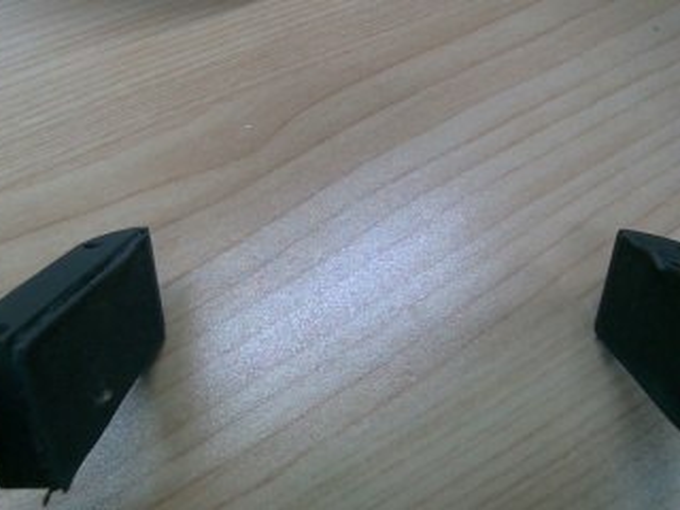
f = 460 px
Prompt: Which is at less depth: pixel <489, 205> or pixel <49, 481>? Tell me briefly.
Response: Pixel <49, 481>, it seems.

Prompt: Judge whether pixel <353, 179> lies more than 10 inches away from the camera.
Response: no

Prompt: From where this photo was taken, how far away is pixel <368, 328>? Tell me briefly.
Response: Looks like 3.8 inches.

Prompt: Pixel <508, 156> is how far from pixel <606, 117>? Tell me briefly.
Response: Estimated: 1.2 inches.

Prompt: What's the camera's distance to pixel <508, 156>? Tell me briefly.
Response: About 4.5 inches from the camera.

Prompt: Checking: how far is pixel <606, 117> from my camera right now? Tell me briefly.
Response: Around 4.7 inches.

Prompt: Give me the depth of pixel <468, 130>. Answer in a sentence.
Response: That's 4.6 inches.

